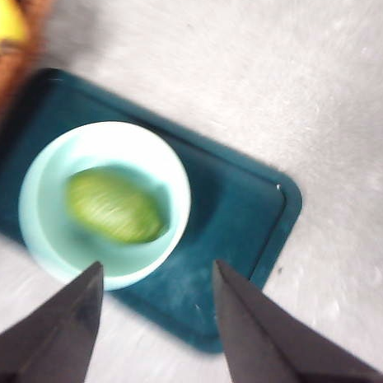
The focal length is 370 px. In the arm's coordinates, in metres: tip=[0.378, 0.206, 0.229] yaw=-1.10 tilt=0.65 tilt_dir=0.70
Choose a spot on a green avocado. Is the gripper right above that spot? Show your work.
Green avocado: pixel (115, 205)
Spot straight below the gripper: (195, 278)
Offset right in the image ≈ -0.054 m
Offset up in the image ≈ 0.051 m
Image right, in the arm's axes = (cos(yaw), sin(yaw)) = (cos(-1.10), sin(-1.10)) = (0.454, -0.891)
Image up, in the arm's axes = (-sin(yaw), cos(yaw)) = (0.891, 0.454)
Move = offset right × image right + offset up × image up = -0.054 × (0.454, -0.891) + 0.051 × (0.891, 0.454) = (0.021, 0.071) m
Target = tip + move = (0.378, 0.206) + (0.021, 0.071) = (0.399, 0.277) m
Length of the move = √(0.021² + 0.071²) = 0.074 m
Lined up (within 0.02 m)? 0.074 ≥ 0.02, so no
